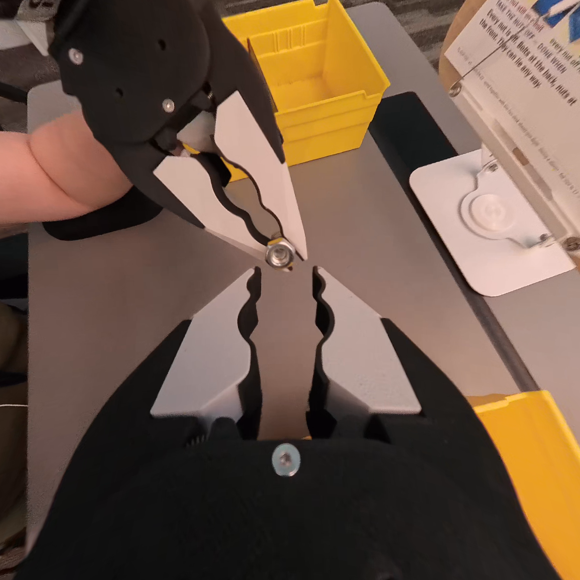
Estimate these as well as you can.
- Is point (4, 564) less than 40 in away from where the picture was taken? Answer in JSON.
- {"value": true}
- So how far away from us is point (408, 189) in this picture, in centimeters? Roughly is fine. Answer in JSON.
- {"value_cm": 39}
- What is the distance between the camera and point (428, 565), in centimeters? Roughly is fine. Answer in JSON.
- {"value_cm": 4}
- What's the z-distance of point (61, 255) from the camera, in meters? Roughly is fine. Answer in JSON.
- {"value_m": 0.36}
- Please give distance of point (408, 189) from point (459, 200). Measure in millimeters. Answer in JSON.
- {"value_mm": 76}
